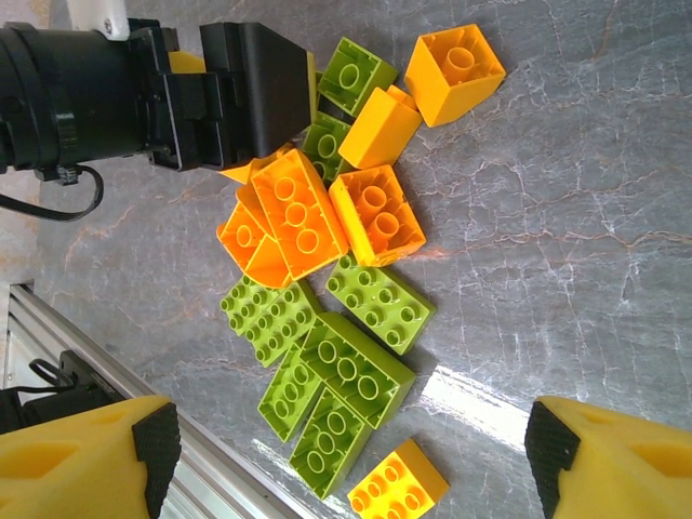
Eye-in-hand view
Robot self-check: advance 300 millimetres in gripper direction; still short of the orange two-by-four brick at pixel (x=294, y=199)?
No.

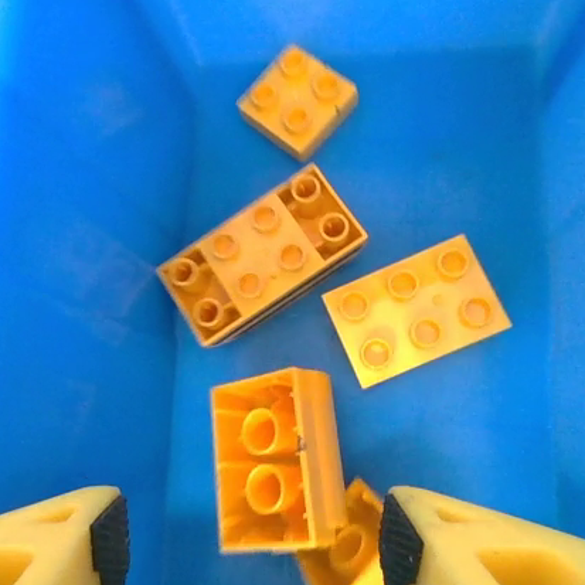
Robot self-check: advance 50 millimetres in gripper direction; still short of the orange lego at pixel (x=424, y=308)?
Yes.

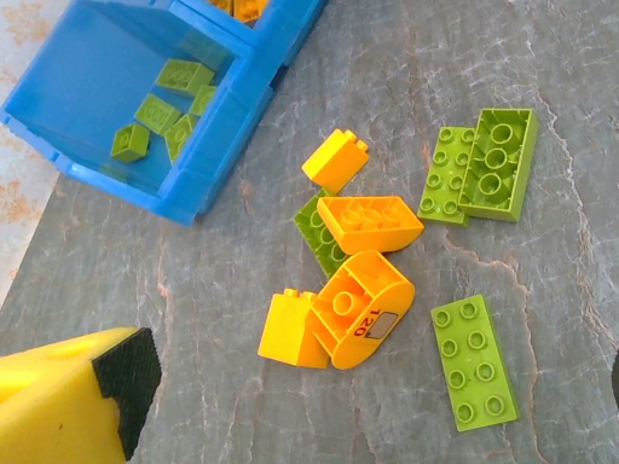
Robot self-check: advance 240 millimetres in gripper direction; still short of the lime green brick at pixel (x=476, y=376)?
No.

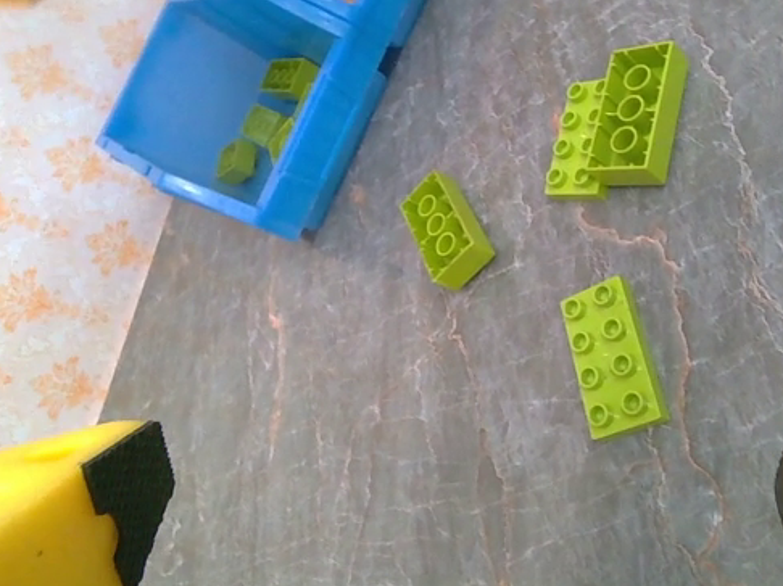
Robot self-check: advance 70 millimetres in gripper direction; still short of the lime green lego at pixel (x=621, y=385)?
Yes.

